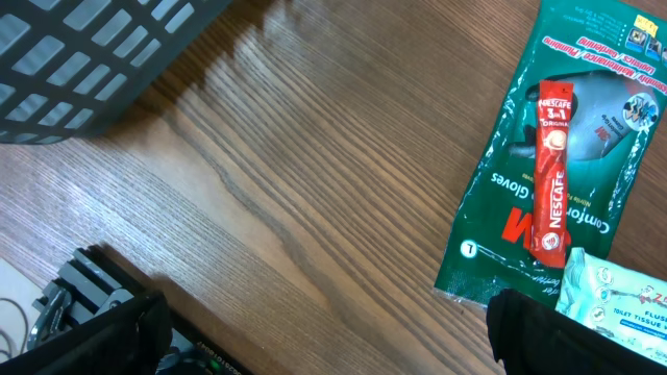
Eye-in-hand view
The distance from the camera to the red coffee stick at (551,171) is 27.7 cm.
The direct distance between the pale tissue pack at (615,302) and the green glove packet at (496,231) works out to 10.4 cm.
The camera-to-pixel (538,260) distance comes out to 27.7 cm.
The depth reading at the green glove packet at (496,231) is 28.2 cm.
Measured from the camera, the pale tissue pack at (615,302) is 26.6 cm away.
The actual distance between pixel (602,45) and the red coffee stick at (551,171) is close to 12.0 cm.
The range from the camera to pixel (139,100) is 30.1 cm.
